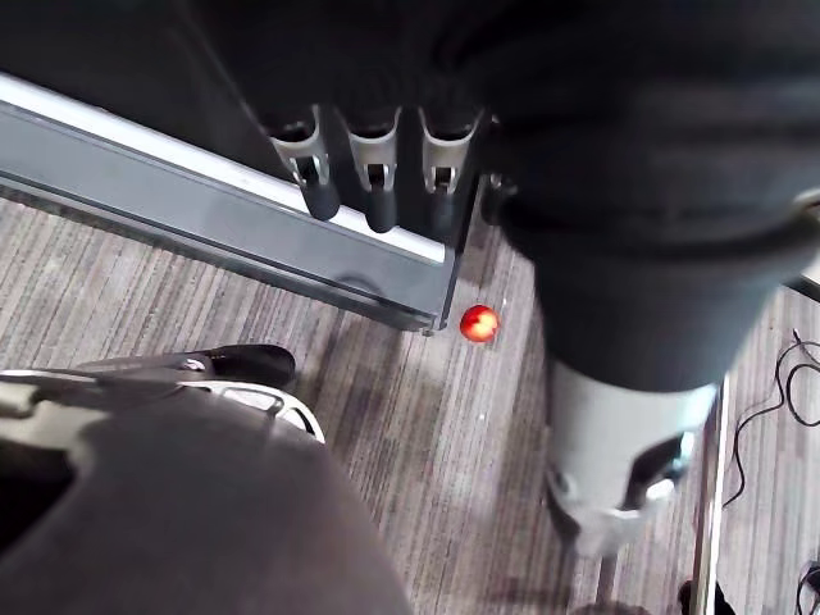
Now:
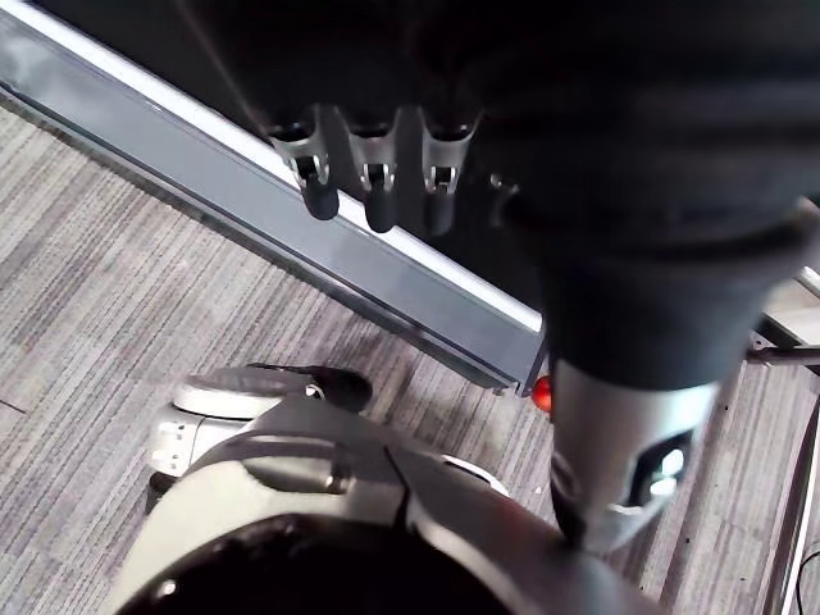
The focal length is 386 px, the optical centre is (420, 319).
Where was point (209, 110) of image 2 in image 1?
[24, 83]
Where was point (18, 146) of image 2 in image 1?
out of view
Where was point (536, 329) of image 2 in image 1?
[440, 260]
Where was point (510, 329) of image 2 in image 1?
[419, 267]
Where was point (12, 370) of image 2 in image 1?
out of view
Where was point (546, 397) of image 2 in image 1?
[473, 328]
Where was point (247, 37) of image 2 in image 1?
on the gripper
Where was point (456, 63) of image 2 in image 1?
on the gripper
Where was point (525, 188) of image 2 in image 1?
on the gripper
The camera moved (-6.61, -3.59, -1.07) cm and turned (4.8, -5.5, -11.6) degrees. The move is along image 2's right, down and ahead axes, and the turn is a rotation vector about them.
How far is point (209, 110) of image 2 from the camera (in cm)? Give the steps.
Match in image 1: (24, 83)
Lens distortion: too large to triangulate
Estimated depth ≈ 45.3 cm
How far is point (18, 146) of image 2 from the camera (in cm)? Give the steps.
Match in image 1: out of view, so can't triangulate
Estimated depth ≈ 53.4 cm
